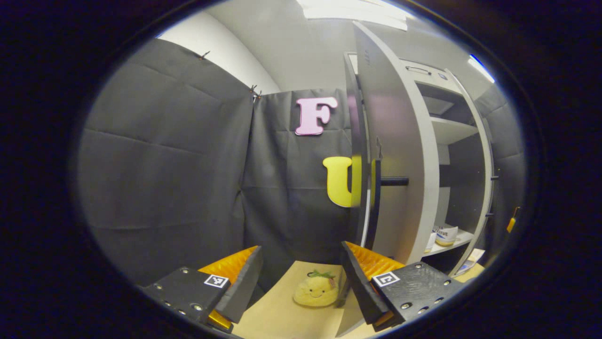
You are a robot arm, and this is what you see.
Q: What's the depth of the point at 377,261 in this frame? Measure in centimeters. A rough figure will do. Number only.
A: 9
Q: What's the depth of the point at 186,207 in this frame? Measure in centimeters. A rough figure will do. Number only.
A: 55
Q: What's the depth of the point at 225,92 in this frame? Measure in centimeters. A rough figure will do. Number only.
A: 83
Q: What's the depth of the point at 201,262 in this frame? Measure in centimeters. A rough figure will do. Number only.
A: 52
